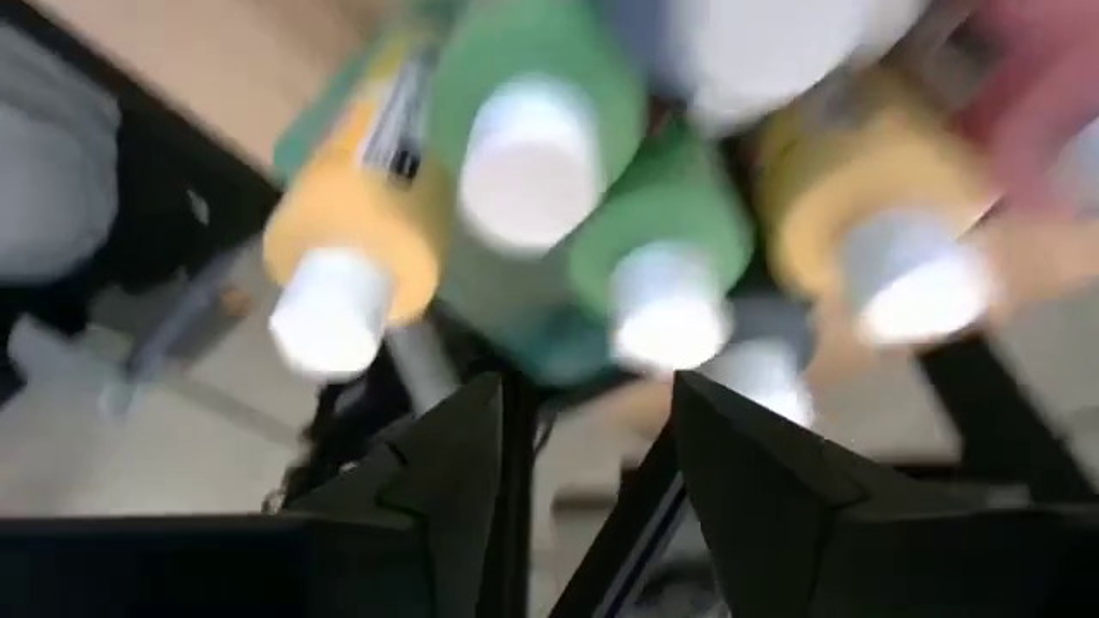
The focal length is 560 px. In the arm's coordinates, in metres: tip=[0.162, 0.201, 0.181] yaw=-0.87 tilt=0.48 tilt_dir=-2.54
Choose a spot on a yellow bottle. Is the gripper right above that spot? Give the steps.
Yellow bottle: pixel (876, 189)
Spot straight below the gripper: (598, 257)
Offset right in the picture: about 0.066 m
Offset up in the picture: about 0.013 m
Picture right, in the arm's axes = (cos(yaw), sin(yaw)) = (cos(-0.87), sin(-0.87)) = (0.645, -0.764)
Picture up, in the arm's axes = (-sin(yaw), cos(yaw)) = (0.764, 0.645)
Move = offset right * picture right + offset up * picture up = 0.066 * (0.645, -0.764) + 0.013 * (0.764, 0.645) = (0.053, -0.042) m
New position = tip + move = (0.162, 0.201) + (0.053, -0.042) = (0.215, 0.159) m
Distance to move = sqrt(0.053^2 + (-0.042)^2) = 0.068 m
Lined up (within 0.02 m)? 0.068 >= 0.02, so no
